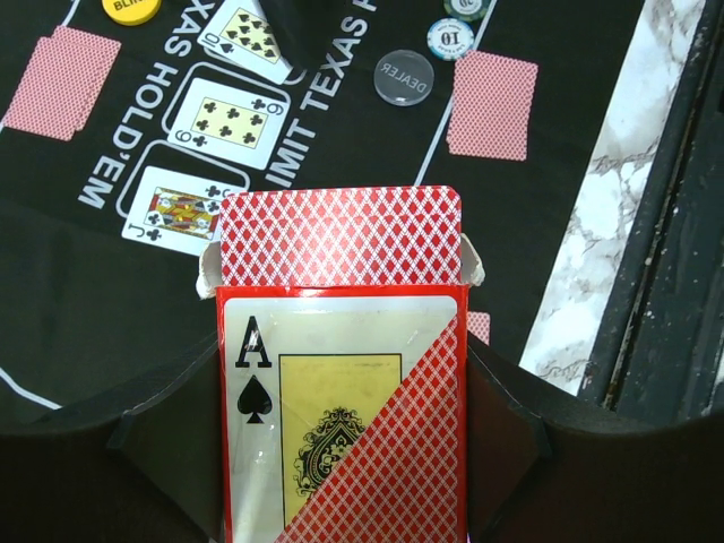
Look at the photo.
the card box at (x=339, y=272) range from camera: 114 millimetres
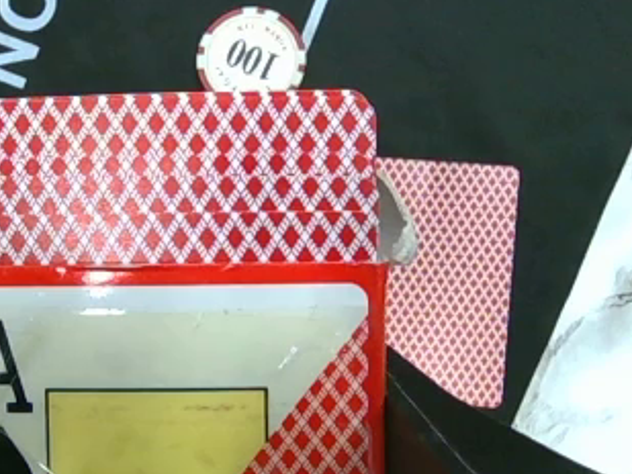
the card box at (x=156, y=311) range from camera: 109 millimetres
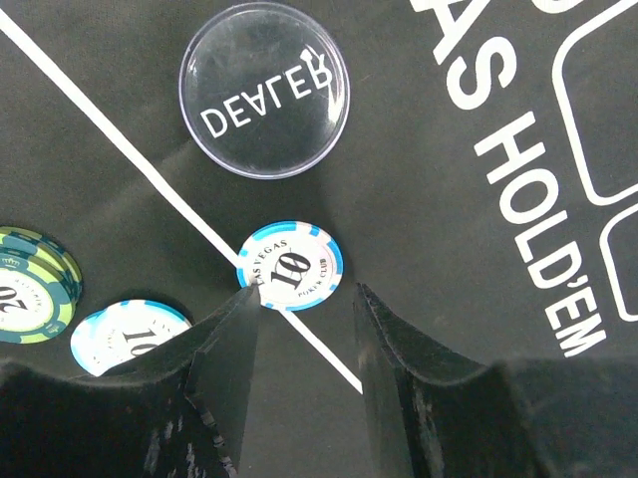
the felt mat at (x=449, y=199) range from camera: 144 millimetres
